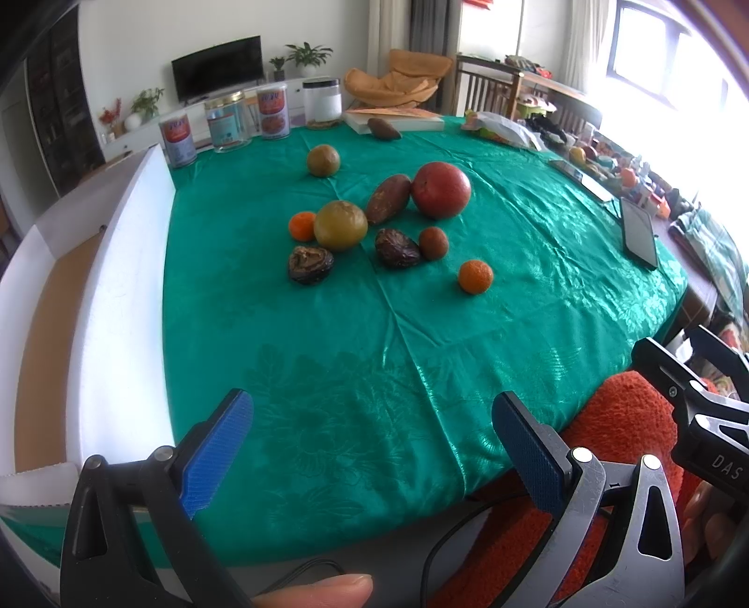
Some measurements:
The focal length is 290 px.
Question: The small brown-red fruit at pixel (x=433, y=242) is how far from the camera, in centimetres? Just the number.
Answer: 25.9

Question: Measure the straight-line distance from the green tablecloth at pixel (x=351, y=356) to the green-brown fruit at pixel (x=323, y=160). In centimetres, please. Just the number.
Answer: 28.9

